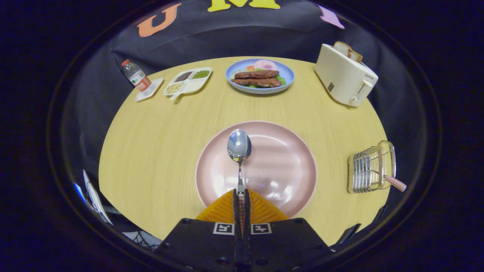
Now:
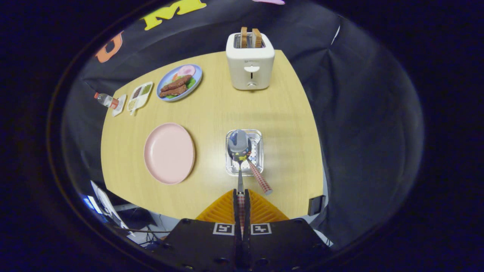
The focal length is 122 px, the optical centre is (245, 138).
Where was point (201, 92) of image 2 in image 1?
[296, 93]
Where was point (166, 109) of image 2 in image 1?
[244, 102]
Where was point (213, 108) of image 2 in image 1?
[319, 116]
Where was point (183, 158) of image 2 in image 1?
[287, 185]
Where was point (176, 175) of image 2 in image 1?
hidden
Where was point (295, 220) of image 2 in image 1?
on the gripper
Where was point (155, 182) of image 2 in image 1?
hidden
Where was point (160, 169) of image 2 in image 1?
hidden
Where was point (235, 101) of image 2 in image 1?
[338, 114]
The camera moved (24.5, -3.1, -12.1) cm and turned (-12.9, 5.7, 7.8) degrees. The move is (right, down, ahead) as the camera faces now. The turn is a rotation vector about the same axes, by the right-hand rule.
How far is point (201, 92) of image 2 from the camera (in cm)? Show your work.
Same point in image 1: (296, 93)
Lens distortion: too large to triangulate
Depth by eye ≈ 38.2 cm
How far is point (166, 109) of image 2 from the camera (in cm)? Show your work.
Same point in image 1: (244, 102)
Lens distortion: too large to triangulate
Depth by eye ≈ 37.0 cm
